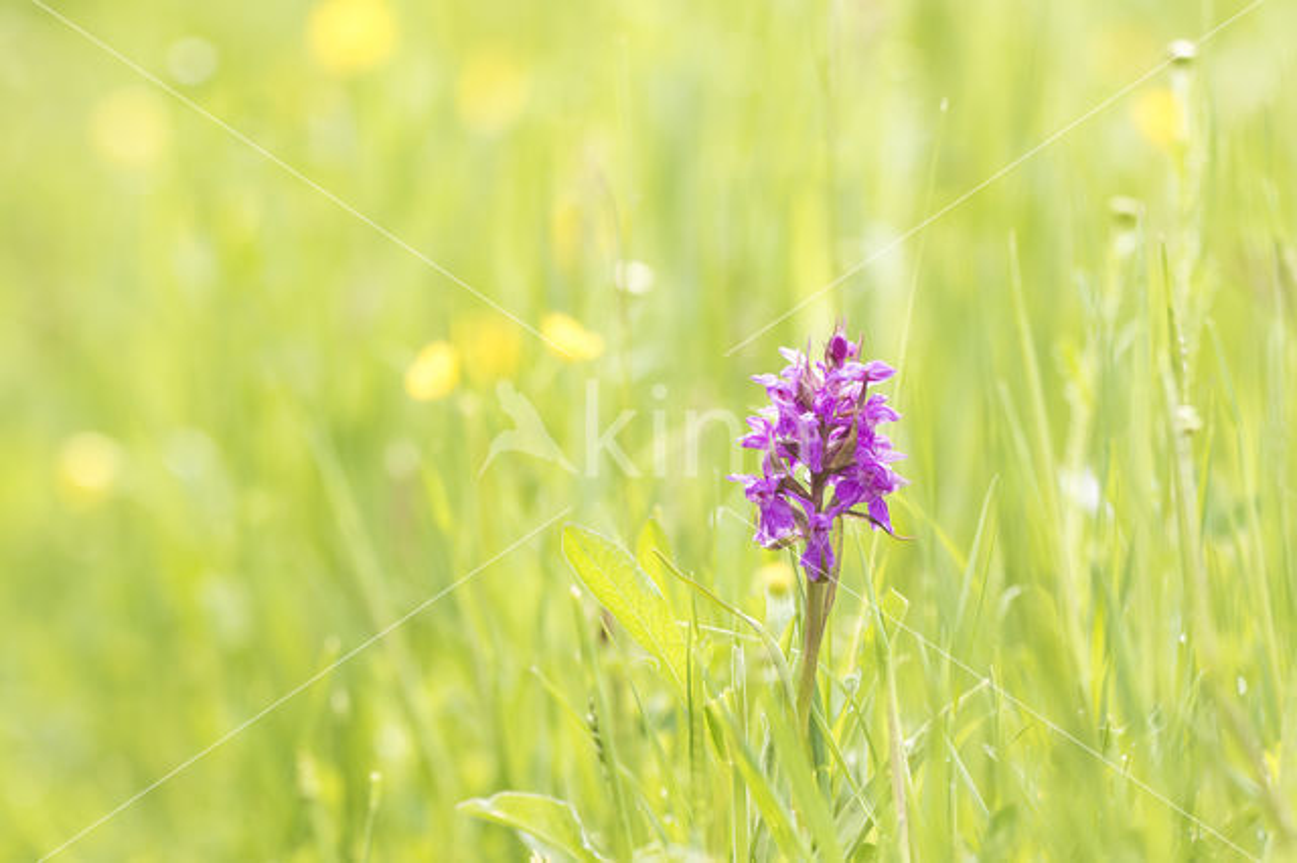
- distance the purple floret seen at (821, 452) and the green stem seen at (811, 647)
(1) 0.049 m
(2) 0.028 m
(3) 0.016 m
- 1
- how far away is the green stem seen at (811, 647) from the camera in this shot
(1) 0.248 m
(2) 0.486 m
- 2
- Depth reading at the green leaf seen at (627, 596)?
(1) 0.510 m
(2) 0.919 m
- 1
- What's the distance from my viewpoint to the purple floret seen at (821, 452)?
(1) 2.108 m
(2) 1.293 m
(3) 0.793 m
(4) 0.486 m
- 4
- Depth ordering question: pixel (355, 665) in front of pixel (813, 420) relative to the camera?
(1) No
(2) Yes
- 1
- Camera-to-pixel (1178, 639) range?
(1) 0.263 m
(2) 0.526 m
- 2
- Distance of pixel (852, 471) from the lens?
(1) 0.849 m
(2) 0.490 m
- 2
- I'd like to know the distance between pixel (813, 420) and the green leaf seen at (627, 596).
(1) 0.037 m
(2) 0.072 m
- 2
